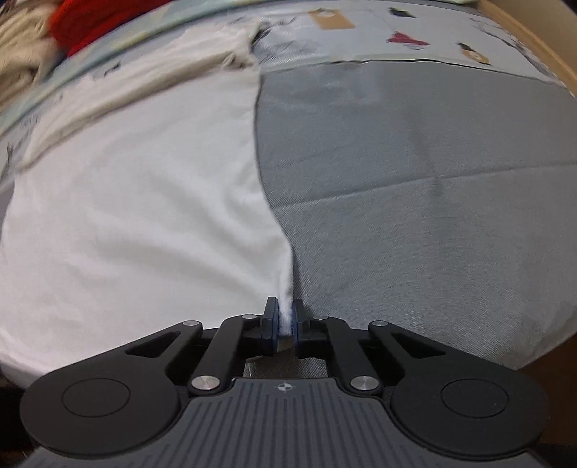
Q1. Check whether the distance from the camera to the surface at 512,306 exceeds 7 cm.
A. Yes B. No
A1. A. Yes

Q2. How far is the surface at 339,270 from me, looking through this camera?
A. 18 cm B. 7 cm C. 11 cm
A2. A. 18 cm

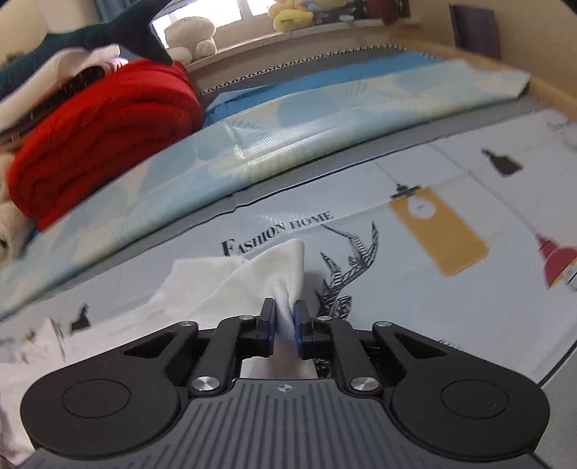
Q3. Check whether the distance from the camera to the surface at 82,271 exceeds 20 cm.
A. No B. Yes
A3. B. Yes

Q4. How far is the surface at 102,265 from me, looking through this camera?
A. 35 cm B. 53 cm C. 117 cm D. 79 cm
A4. A. 35 cm

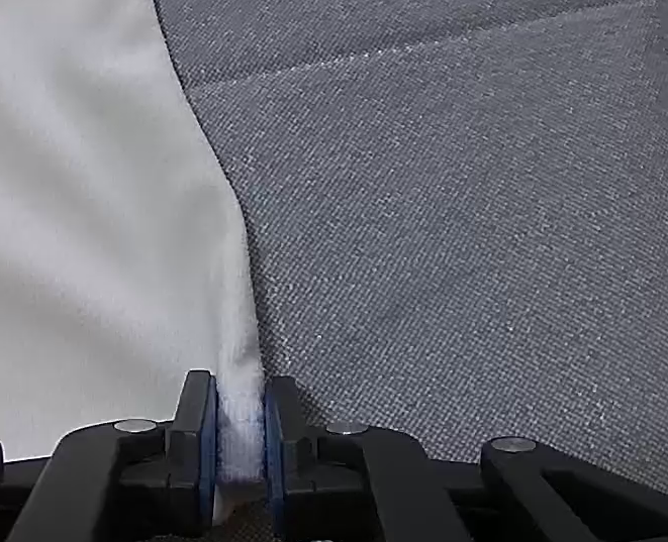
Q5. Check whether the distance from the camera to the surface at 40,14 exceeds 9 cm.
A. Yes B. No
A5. A. Yes

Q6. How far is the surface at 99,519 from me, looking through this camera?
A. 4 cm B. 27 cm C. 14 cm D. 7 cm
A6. D. 7 cm

